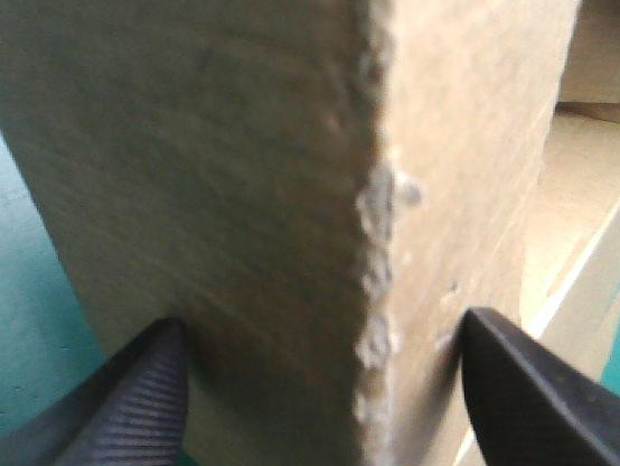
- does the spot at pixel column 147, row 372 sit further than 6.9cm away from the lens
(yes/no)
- yes
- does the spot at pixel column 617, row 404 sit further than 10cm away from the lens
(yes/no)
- no
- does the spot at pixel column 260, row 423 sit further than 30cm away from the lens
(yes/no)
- no
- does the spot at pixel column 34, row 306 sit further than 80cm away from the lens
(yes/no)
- no
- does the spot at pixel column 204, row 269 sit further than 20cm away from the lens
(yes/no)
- no
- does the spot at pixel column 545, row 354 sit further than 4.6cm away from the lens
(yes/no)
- yes
